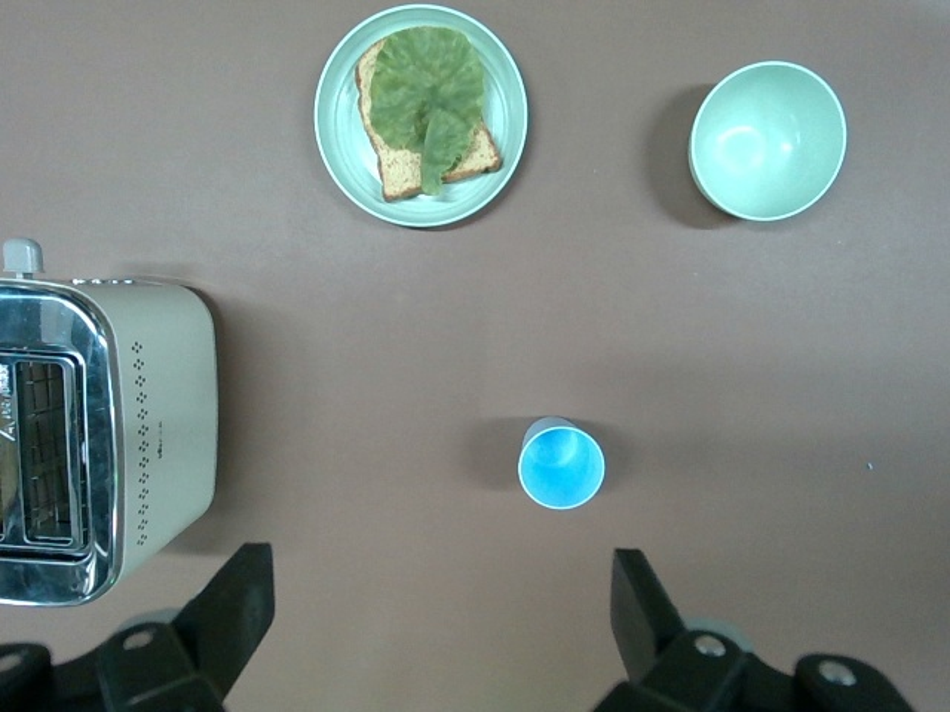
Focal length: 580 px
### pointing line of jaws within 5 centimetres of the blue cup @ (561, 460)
No

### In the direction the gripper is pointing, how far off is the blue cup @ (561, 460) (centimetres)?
41.8 centimetres more.

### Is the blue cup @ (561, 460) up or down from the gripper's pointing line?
It's down.

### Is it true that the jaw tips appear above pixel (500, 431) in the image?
No.

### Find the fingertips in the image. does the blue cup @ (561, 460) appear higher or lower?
The blue cup @ (561, 460) is higher in the image.

